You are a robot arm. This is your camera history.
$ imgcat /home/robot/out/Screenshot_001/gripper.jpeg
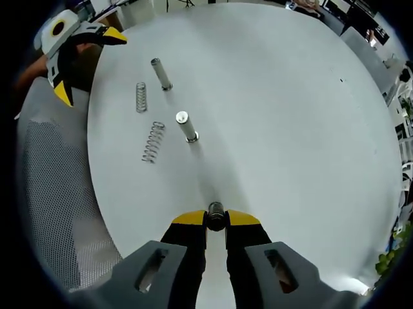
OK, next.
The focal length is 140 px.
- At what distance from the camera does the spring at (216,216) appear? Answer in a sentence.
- The spring at (216,216) sits about 11 centimeters away.
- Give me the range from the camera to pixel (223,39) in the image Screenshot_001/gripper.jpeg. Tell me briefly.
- 21 centimeters or so.
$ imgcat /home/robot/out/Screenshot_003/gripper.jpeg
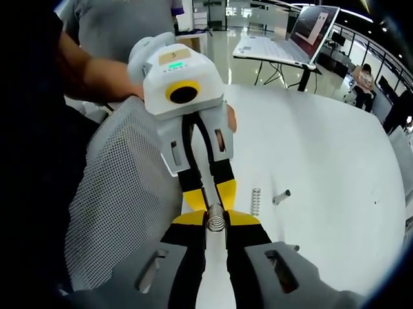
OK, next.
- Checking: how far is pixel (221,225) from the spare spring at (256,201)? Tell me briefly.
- Roughly 15 centimeters.
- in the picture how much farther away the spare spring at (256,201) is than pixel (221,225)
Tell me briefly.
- By about 13 centimeters.
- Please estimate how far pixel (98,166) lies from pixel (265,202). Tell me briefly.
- Somewhere around 28 centimeters.
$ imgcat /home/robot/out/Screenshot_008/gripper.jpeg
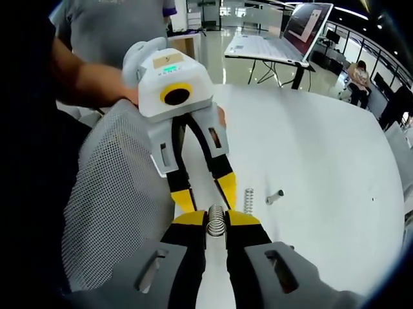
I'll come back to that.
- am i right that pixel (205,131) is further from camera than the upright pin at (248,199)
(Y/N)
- N
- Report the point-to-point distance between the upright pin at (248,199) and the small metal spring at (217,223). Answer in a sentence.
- The distance is about 15 centimeters.
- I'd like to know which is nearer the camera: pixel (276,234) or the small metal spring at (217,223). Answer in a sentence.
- The small metal spring at (217,223) is nearer.
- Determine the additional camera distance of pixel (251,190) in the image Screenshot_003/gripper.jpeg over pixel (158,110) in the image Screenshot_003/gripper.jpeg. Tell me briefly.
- Close to 14 centimeters.
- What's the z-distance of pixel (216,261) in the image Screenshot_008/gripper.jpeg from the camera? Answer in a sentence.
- The camera is 18 centimeters from pixel (216,261) in the image Screenshot_008/gripper.jpeg.
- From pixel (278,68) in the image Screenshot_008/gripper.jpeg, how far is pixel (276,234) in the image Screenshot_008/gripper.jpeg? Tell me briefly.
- Straight line: 281 centimeters.
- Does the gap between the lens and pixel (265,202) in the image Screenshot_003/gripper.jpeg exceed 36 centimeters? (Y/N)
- N
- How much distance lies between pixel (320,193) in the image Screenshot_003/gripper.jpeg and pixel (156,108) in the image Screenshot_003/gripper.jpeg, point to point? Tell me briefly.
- About 34 centimeters, straight-line.
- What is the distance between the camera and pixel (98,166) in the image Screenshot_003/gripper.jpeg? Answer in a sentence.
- I'd estimate 13 centimeters.
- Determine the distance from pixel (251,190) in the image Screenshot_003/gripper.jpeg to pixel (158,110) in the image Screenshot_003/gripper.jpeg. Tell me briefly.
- approx 22 centimeters
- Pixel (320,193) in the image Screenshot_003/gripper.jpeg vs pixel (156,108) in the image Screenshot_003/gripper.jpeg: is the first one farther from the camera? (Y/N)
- Y
